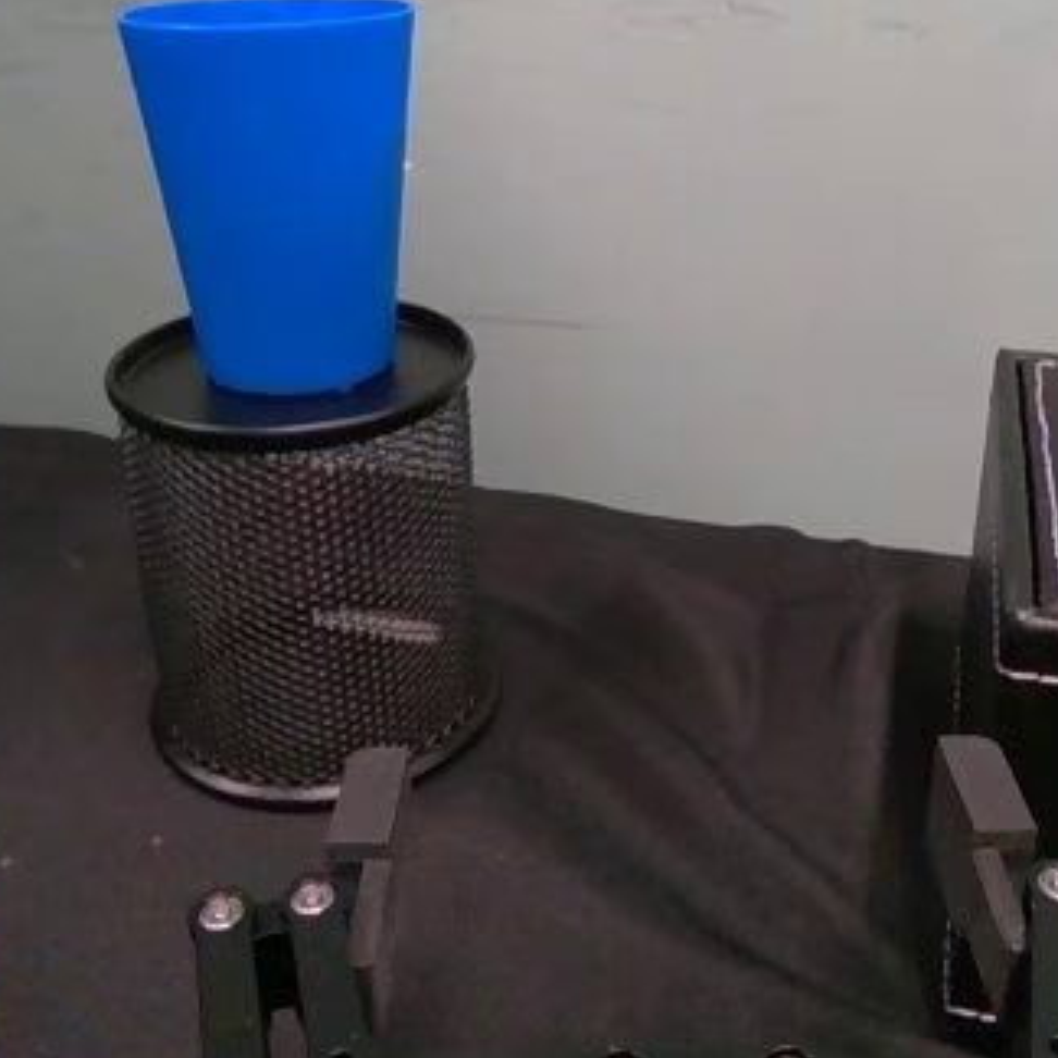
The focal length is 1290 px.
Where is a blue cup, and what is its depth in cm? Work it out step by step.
Pixel: (272, 96)
Edges: (161, 194), (400, 194)
Size in pixels = 400 − 161 = 239 px
Physical size ≈ 5.0 cm
Distance from the camera = focal length × physical size / size in pixels = 1290 × 5.0 / 239 = 27.0 cm
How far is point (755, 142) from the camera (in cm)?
67.8
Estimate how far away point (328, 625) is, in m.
0.280
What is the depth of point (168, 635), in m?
0.297
